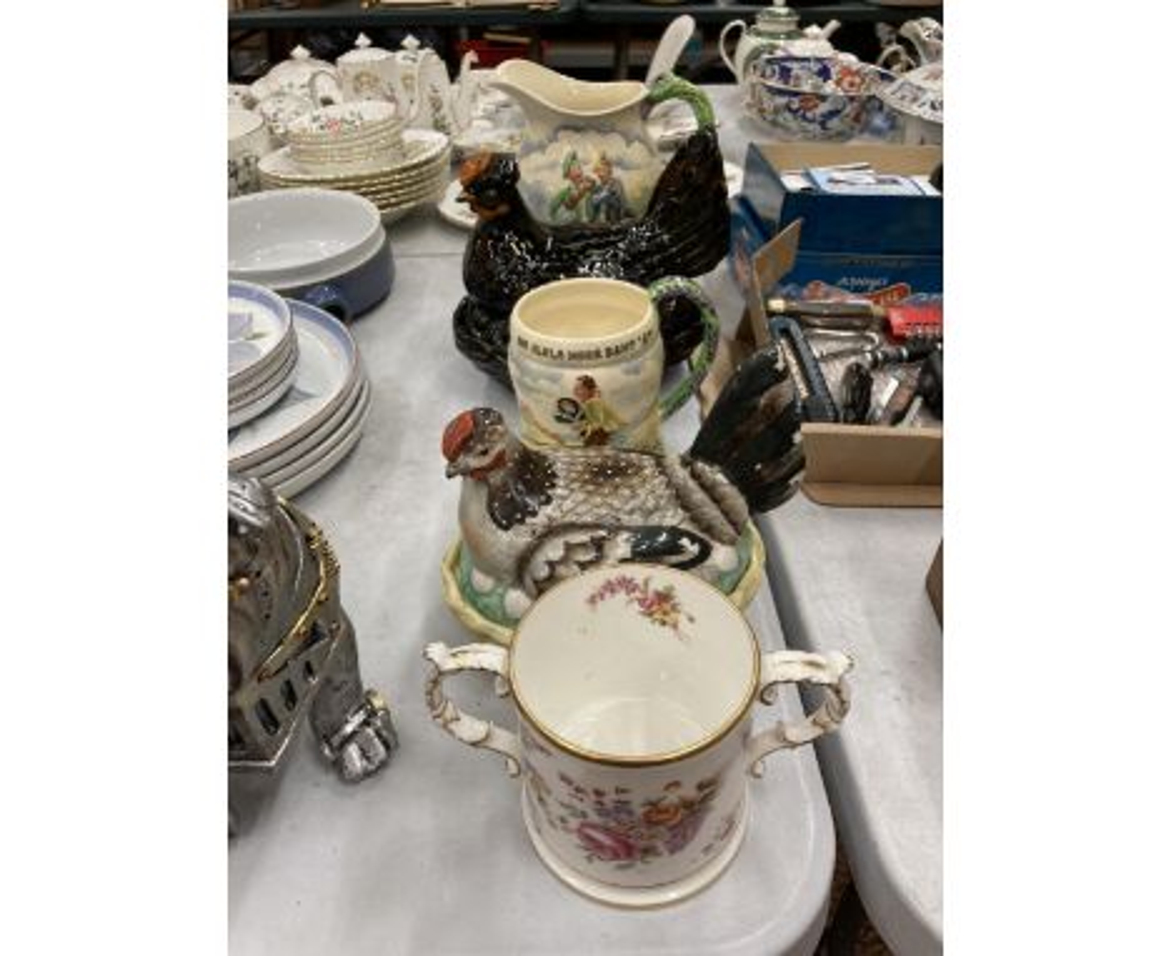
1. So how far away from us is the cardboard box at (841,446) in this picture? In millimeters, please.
994 mm
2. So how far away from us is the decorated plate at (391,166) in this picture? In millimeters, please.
1349 mm
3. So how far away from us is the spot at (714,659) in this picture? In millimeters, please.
795 mm
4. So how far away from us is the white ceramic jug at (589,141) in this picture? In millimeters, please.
1103 mm
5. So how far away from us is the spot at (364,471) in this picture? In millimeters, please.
1053 mm
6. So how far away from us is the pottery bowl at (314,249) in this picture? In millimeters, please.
1271 mm
